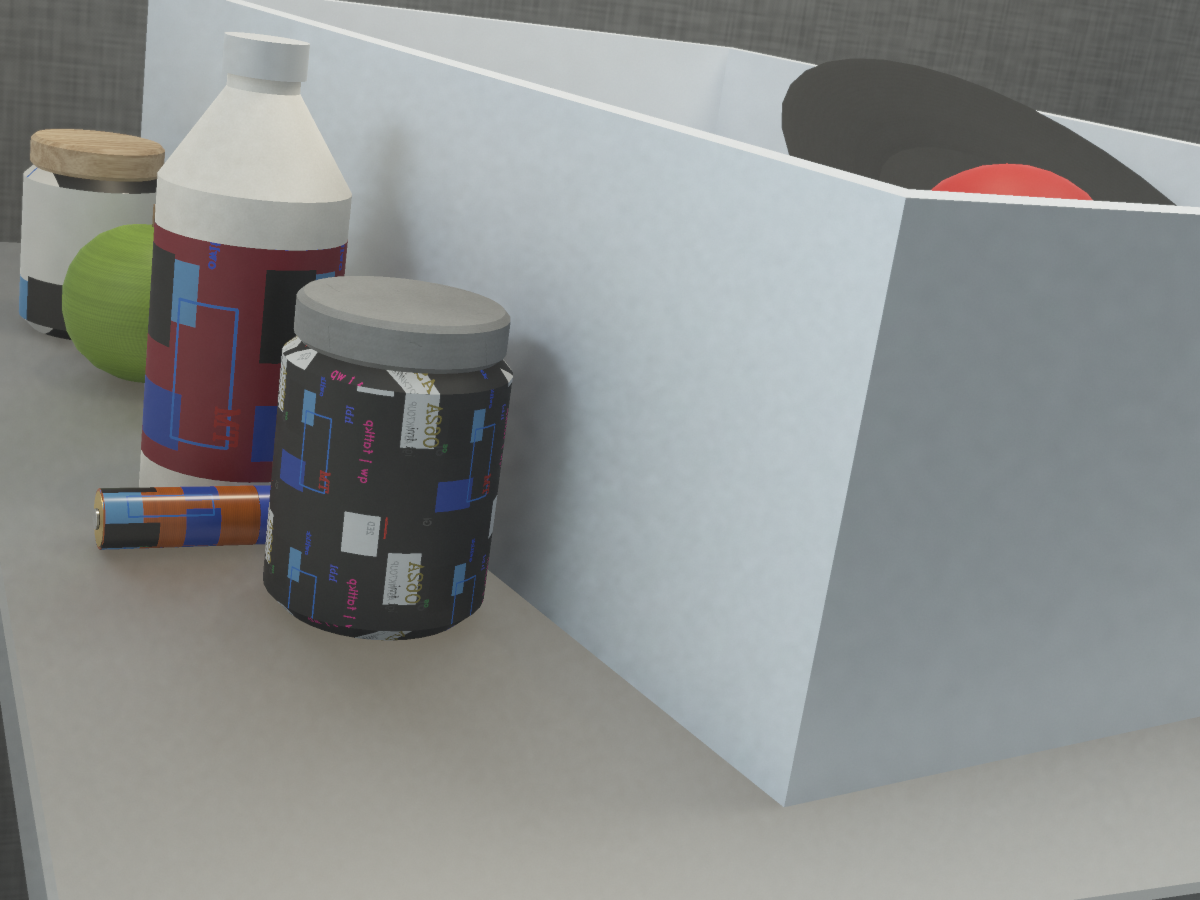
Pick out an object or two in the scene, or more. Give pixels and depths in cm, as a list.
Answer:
- bottle (236, 268): 55.5 cm
- battery (180, 516): 54.1 cm

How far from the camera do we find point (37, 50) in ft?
3.519

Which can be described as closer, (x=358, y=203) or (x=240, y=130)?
(x=240, y=130)

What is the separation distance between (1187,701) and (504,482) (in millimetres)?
244

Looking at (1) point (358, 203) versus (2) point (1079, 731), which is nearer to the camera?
(2) point (1079, 731)

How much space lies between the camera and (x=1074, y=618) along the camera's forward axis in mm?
482

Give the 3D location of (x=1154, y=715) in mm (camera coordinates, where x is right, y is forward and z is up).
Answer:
(183, 524, -88)

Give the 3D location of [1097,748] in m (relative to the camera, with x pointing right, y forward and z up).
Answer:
(0.158, 0.503, -0.095)

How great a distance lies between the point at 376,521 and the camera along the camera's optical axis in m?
0.485

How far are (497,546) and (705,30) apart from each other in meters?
0.795

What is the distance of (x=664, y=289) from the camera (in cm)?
47.5

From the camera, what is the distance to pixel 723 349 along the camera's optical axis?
452 millimetres

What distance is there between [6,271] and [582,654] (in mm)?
530

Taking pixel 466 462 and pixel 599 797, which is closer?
pixel 599 797

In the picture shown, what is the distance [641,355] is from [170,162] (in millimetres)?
198

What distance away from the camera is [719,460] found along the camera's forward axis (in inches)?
17.94

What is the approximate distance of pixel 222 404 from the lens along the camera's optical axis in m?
0.569

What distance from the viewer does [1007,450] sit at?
440 millimetres
